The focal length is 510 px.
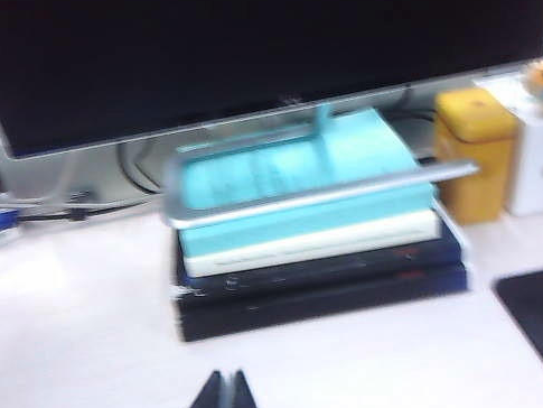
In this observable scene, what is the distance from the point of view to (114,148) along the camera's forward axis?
0.687m

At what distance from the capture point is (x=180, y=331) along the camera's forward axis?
50.1 centimetres

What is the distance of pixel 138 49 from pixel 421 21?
0.855 ft

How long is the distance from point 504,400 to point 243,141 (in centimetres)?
37.5

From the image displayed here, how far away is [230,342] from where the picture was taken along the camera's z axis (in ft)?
1.649

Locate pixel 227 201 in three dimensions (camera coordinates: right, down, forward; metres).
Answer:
(-0.044, -0.003, 0.518)

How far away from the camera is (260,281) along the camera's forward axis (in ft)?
1.632

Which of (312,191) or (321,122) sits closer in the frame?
(312,191)

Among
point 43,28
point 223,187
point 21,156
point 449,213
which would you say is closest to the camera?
point 43,28

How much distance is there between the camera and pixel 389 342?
1.580ft

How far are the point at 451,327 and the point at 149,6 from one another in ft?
1.301

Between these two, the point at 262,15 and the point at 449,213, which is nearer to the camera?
the point at 262,15

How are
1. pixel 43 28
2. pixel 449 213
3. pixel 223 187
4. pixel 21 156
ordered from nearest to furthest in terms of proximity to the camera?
1. pixel 43 28
2. pixel 21 156
3. pixel 223 187
4. pixel 449 213

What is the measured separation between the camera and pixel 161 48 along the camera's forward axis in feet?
1.443

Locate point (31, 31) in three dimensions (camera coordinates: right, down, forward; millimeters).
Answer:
(-196, -141, 414)

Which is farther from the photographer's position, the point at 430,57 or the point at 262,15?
the point at 430,57

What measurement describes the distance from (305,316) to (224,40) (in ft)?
0.902

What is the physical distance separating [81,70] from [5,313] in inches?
11.80

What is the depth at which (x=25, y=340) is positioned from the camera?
1.756ft

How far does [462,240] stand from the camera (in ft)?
1.672

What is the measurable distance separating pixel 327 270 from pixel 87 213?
357 millimetres

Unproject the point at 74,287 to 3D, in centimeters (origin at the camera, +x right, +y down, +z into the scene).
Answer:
(-22.5, 9.5, 59.1)

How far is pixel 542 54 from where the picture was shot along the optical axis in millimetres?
513
